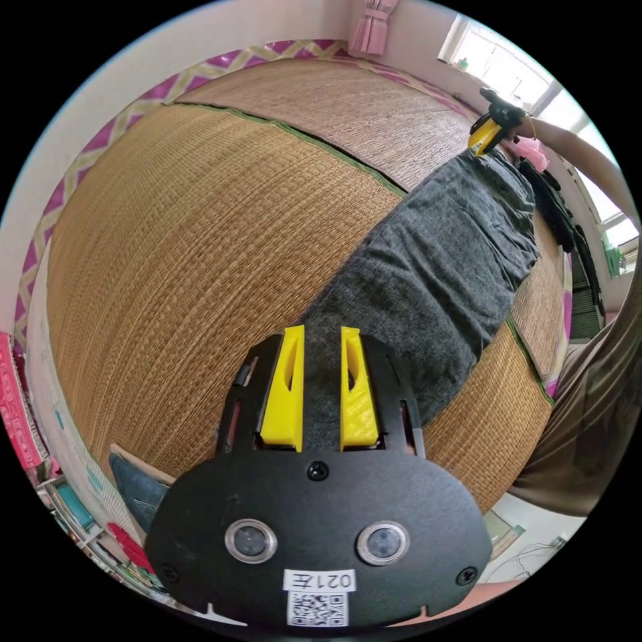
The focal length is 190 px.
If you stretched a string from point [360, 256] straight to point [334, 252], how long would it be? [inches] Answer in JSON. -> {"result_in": 1.7}
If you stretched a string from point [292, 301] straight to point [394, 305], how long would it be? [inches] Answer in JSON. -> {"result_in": 6.4}
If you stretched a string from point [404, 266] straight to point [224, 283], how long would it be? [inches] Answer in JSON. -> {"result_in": 12.2}
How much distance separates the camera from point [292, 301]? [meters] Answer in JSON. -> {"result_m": 0.294}
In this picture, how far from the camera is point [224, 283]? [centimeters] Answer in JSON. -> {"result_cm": 29.2}
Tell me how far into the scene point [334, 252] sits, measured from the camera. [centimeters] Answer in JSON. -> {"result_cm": 30.2}
